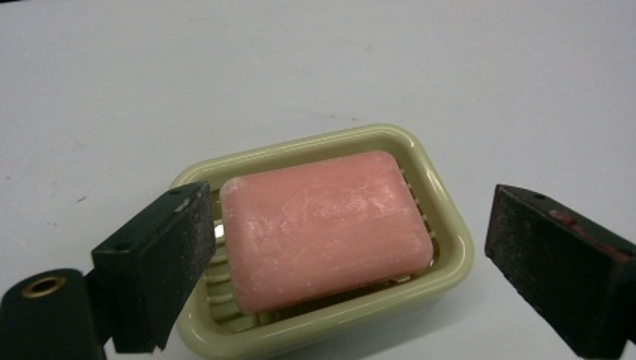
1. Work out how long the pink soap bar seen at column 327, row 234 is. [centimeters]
7.4
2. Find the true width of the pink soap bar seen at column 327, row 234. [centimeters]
5.1
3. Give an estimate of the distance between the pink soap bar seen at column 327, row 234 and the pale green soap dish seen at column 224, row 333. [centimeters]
5.1
